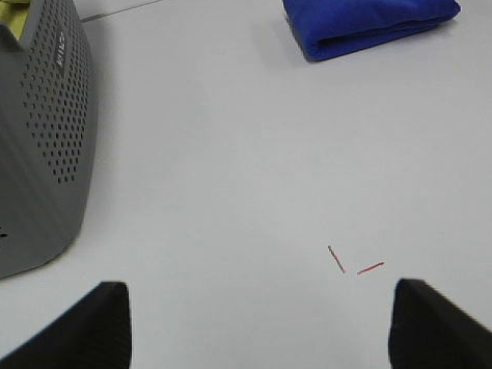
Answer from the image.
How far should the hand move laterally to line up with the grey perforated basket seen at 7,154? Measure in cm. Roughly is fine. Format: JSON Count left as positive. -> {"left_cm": 16}
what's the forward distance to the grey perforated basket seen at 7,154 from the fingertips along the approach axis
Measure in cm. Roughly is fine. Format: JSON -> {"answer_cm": 22}
